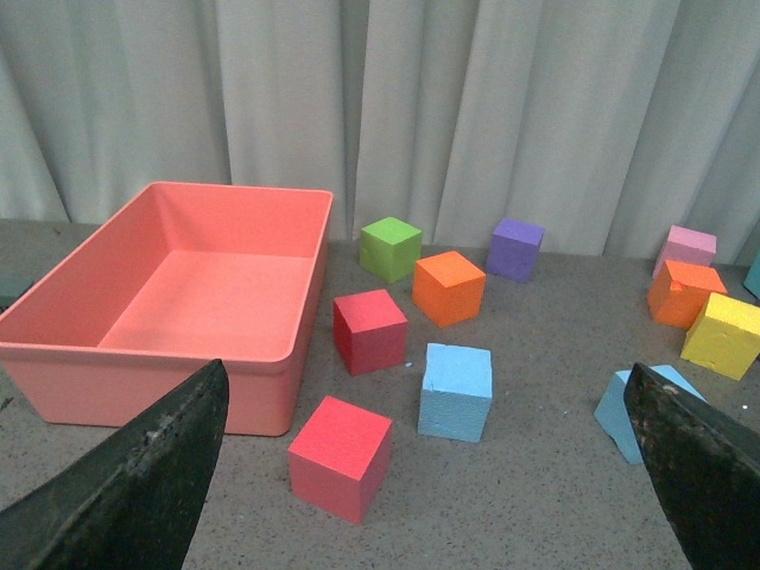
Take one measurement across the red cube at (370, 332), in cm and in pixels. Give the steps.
Real size ≈ 8.3 cm
Edge pixels: (362, 292), (378, 369)
Apparent size = sqrt((378 - 362)^2 + (369 - 292)^2) = 79 px
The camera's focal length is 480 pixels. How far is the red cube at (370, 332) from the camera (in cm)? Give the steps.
Depth = focal length * real size / apparent size = 480 * 8.3 / 79 = 50.4 cm
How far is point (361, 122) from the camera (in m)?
0.647
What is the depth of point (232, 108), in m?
0.649
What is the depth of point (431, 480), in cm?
39.9
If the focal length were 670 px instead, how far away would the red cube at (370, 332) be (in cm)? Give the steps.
Depth = focal length * real size / apparent size = 670 * 8.3 / 79 = 70.4 cm
